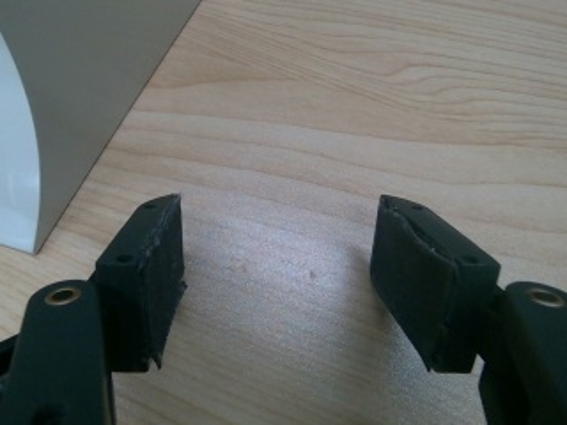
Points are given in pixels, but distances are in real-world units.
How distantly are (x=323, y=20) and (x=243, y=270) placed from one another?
0.118 m

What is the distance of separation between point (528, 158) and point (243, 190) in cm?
9.7

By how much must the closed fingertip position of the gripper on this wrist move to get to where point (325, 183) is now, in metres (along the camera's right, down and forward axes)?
(0.015, -0.016, 0.012)

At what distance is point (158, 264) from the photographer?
0.072 m

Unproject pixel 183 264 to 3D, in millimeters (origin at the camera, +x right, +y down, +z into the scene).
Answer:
(-28, 14, 104)

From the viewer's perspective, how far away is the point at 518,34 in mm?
171

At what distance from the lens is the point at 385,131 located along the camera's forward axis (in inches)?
5.42

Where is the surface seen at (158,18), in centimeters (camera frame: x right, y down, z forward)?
(-4.8, -7.4, 14.2)

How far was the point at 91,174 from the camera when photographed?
120mm

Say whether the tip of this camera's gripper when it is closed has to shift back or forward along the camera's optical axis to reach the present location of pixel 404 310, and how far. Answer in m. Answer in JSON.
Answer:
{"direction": "back", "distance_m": 0.030}

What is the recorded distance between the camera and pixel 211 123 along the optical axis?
134 mm

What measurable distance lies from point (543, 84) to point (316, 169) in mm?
99

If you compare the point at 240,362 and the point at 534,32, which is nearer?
the point at 240,362

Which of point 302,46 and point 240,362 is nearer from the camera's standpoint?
point 240,362

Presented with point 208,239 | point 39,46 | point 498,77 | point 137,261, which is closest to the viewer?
point 137,261

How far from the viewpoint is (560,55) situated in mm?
166

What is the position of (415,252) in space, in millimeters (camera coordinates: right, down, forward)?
(26, 8, 79)

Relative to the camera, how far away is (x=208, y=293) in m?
0.104

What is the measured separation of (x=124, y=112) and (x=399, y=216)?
0.099 metres

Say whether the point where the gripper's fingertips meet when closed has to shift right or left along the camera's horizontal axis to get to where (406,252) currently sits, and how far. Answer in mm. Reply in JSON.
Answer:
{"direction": "right", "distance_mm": 27}

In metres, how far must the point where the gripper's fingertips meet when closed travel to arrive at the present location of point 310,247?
0.010

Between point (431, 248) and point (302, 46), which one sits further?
point (302, 46)

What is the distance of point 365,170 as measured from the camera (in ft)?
0.422

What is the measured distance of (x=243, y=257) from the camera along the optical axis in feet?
0.361

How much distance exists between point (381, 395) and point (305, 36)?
0.443 ft

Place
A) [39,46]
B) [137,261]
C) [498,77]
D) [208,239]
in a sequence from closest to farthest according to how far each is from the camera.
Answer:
1. [137,261]
2. [39,46]
3. [208,239]
4. [498,77]
